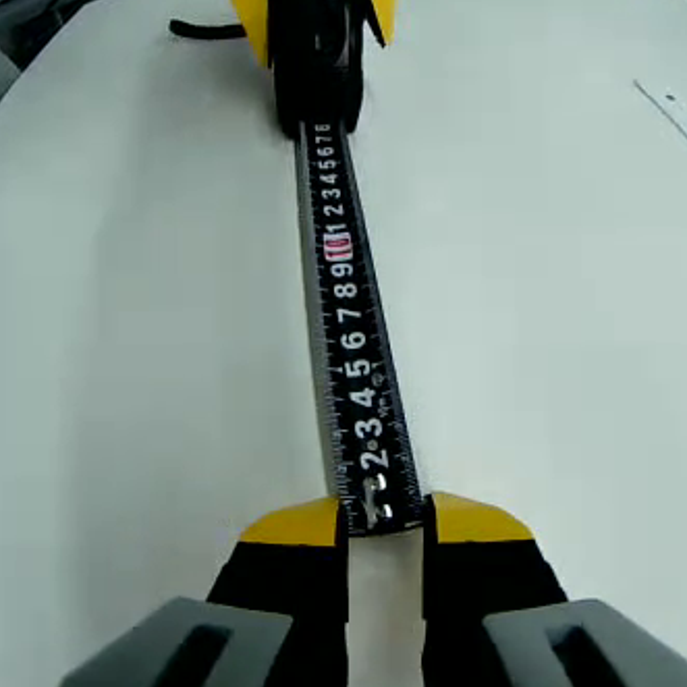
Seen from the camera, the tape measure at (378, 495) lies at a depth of 11.5 cm.
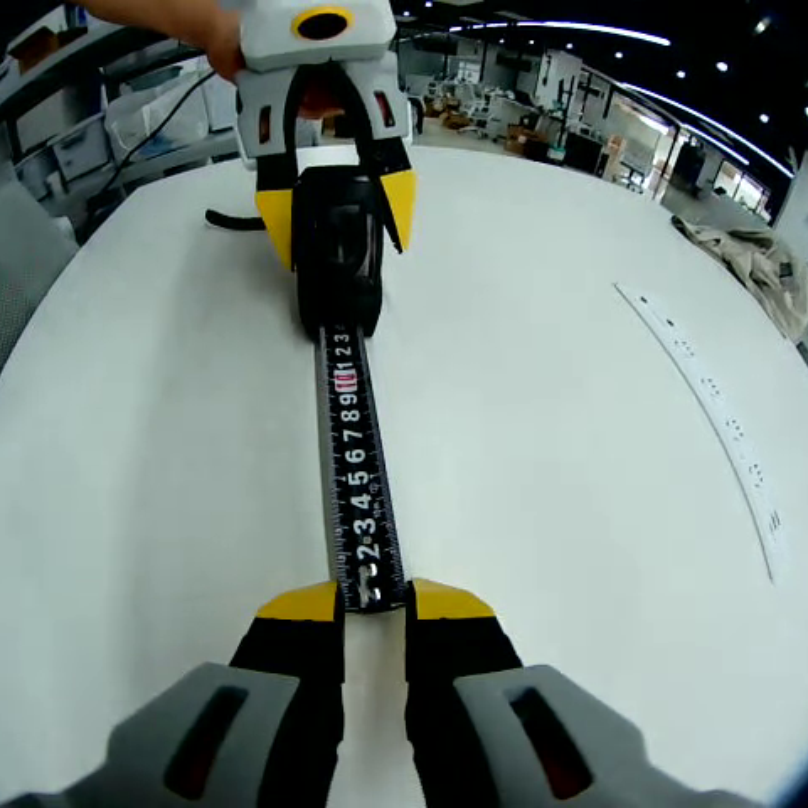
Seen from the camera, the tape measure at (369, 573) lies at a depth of 11.7 cm.
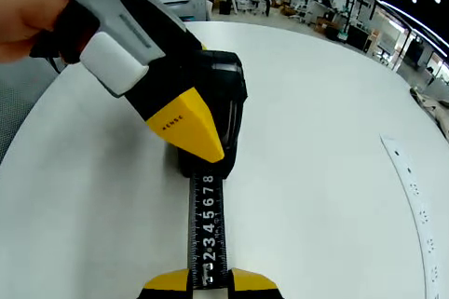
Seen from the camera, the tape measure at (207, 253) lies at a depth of 11.7 cm.
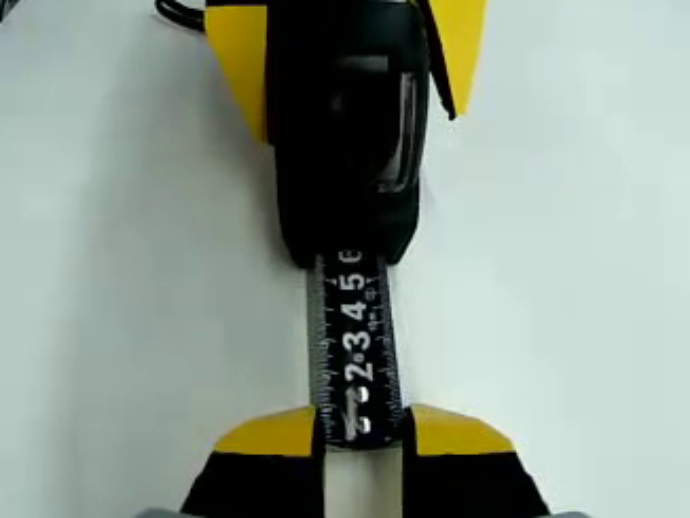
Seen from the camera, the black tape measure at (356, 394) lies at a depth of 11.7 cm.
